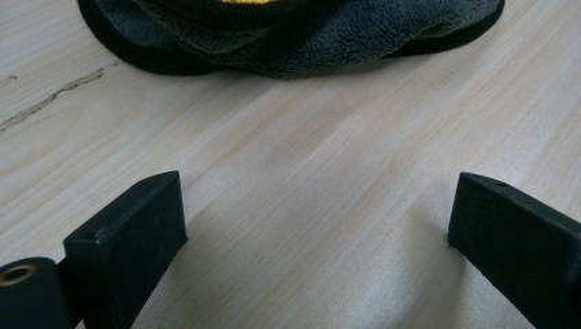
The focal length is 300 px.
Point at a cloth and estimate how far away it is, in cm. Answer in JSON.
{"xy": [295, 34], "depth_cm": 12.0}
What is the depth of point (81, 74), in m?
0.13
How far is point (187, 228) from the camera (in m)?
0.10
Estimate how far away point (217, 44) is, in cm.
10.9
